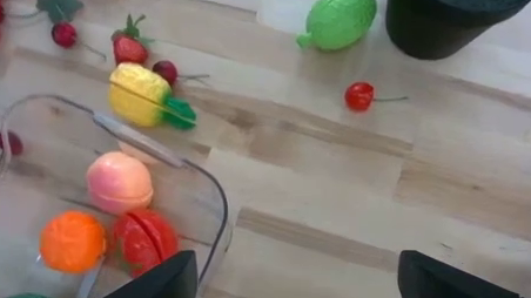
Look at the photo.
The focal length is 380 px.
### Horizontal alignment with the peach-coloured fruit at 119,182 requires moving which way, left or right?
left

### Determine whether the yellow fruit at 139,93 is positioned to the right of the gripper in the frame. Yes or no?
No

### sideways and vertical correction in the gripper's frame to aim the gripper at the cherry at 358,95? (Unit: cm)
right by 6.7, up by 2.5

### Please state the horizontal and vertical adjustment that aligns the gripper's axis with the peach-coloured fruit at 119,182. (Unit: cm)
left by 13.3, down by 3.7

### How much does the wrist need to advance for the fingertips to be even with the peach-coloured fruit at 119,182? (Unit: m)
0.195

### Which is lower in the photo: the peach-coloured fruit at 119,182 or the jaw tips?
The jaw tips

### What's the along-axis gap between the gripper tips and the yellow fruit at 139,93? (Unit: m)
0.239

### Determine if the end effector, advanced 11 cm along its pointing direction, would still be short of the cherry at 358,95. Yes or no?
Yes

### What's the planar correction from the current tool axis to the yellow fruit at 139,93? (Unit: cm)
left by 12.3, up by 2.8

